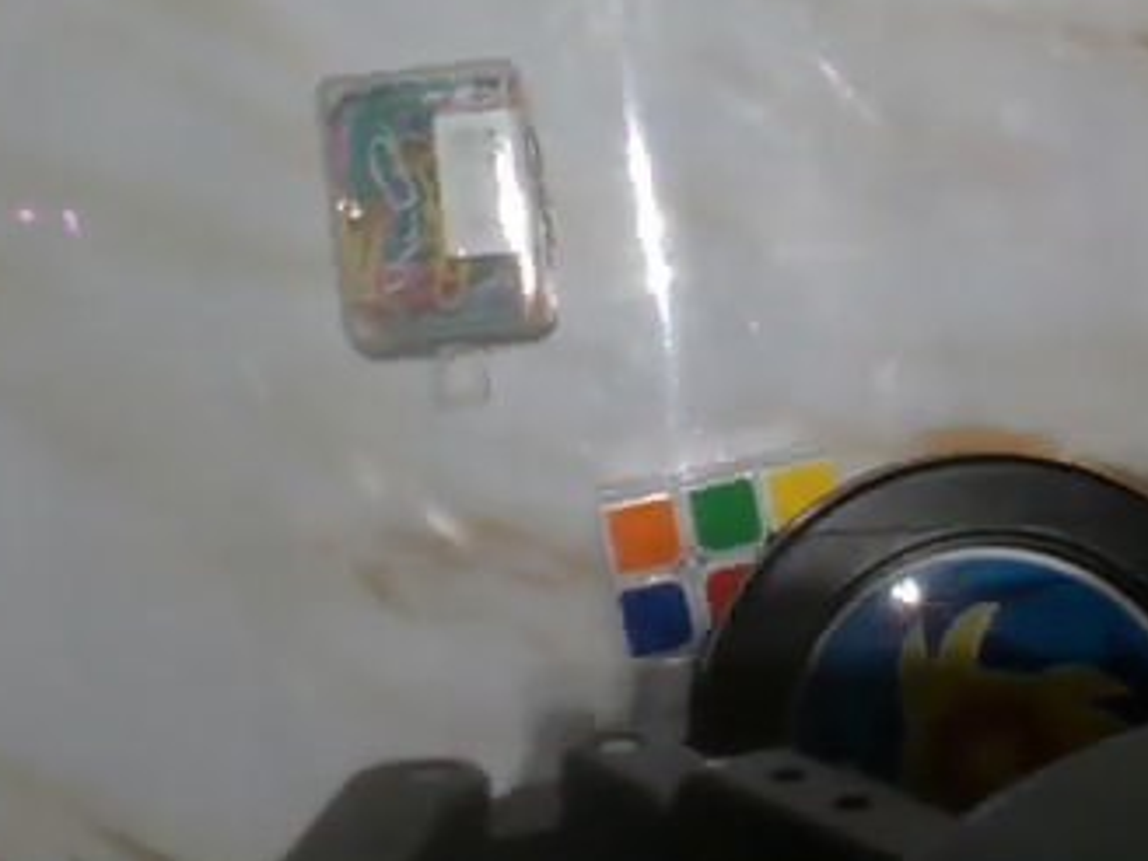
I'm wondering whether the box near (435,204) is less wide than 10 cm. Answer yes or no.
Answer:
yes
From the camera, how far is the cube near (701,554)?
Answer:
35.9 cm
